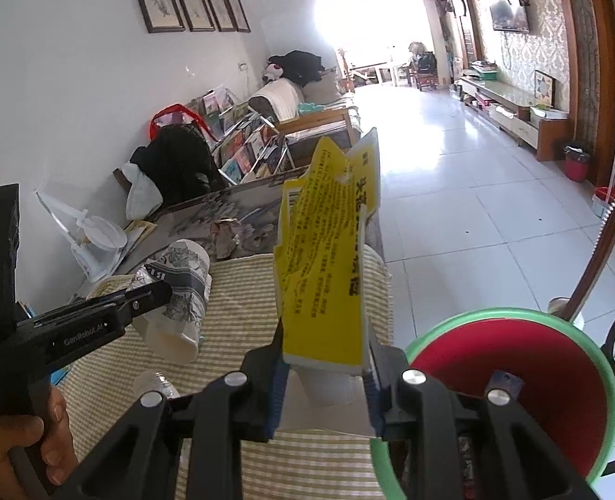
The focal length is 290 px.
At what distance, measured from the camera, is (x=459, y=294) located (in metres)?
1.143

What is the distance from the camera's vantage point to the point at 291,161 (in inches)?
82.66

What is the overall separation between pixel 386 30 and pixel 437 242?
4479 mm

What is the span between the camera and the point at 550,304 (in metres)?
0.445

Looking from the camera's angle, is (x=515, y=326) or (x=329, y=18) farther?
(x=329, y=18)

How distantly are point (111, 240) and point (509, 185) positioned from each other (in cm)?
221.0

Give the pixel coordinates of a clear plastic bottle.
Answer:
(155,386)

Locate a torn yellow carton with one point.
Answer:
(327,263)

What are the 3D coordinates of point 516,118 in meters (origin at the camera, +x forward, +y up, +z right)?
(1.816, 1.182, 1.821)

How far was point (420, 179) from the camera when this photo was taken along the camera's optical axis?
77.05 inches

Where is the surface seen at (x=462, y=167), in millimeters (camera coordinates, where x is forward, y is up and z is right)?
(1923, 651, 1195)

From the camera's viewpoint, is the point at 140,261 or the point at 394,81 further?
the point at 394,81

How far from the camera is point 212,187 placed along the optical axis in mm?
1120

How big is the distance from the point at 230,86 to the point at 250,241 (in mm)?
1997

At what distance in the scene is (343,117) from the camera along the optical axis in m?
1.966

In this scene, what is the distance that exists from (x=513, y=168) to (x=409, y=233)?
1.150 metres

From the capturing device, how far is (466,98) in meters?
2.860

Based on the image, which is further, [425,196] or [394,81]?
[394,81]

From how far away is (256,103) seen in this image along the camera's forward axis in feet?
6.302
